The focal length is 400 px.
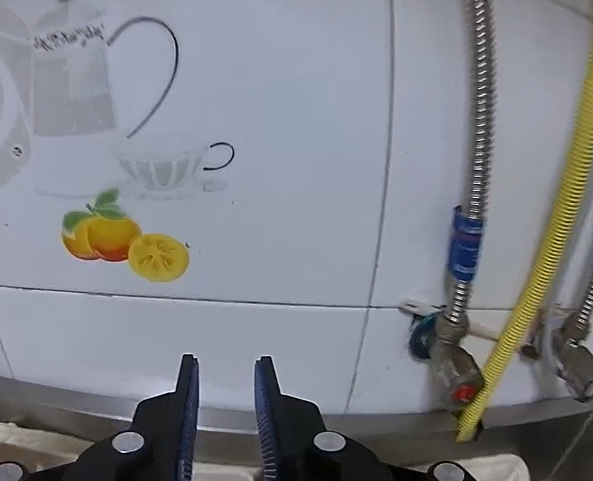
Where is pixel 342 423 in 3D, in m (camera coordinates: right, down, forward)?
(0.046, 0.158, 0.320)

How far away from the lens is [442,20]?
8.66 inches

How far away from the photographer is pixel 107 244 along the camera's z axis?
263 mm

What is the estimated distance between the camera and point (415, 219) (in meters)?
0.268

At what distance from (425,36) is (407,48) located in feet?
0.053

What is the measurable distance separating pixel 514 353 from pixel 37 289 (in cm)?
42.5

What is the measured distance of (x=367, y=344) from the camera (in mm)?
303

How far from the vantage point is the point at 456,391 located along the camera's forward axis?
0.232 meters

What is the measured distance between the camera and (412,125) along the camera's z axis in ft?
0.803

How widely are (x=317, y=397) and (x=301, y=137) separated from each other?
0.698ft

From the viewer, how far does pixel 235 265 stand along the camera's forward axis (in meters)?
0.275

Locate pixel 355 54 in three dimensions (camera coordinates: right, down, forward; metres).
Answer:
(0.041, -0.115, 0.228)

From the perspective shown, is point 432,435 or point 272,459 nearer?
point 272,459

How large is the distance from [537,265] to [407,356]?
0.129 meters

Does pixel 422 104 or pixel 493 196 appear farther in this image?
pixel 493 196

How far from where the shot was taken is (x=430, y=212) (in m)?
0.266

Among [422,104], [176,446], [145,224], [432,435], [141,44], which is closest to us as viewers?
[176,446]

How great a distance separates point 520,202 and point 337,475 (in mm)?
260

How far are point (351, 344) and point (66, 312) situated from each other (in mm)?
235

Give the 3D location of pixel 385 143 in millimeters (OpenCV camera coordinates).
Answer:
(59, -63, 249)

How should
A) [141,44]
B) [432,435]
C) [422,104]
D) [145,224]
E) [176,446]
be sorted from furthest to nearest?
[432,435] > [145,224] > [422,104] > [141,44] > [176,446]

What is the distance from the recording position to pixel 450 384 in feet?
0.764
